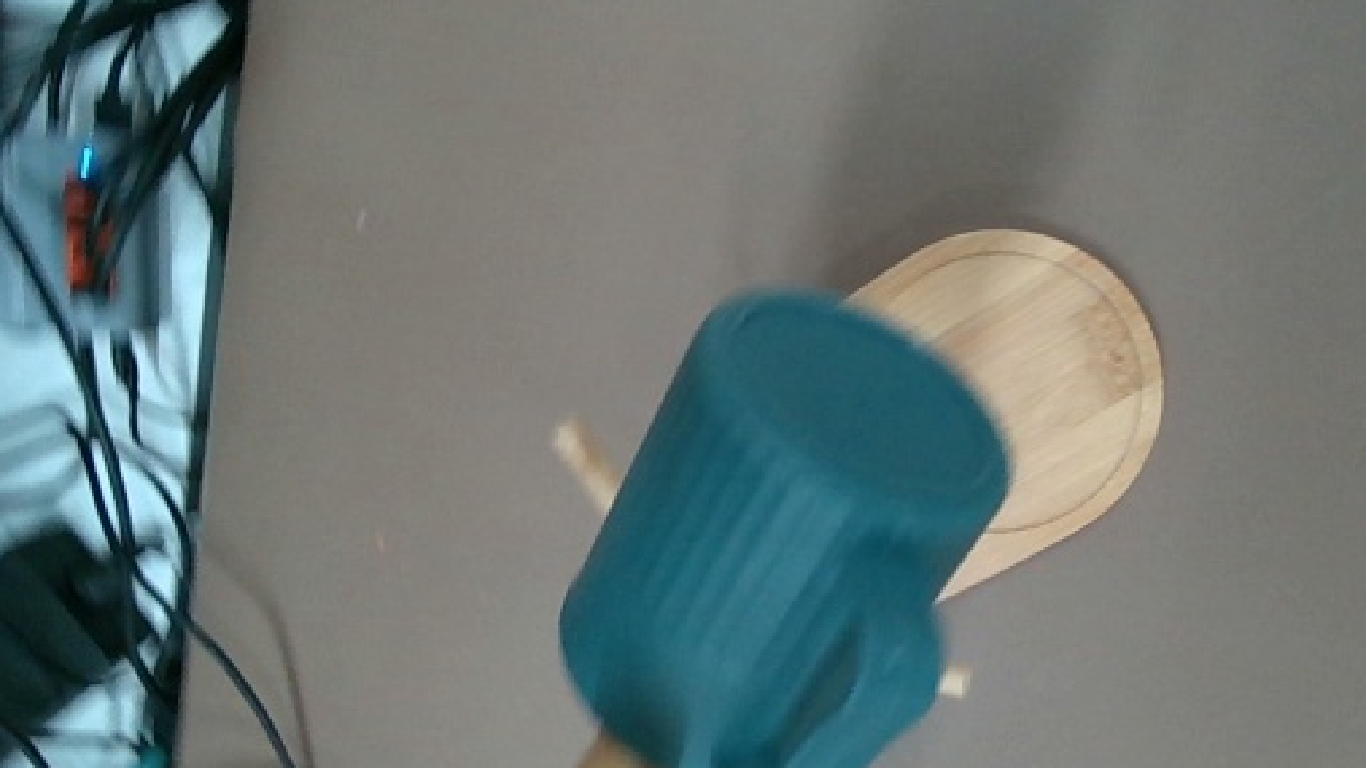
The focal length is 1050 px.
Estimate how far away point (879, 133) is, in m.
0.438
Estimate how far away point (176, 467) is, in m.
0.530
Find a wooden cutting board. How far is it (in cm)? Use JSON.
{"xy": [1038, 327], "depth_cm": 43.5}
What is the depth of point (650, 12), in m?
0.441
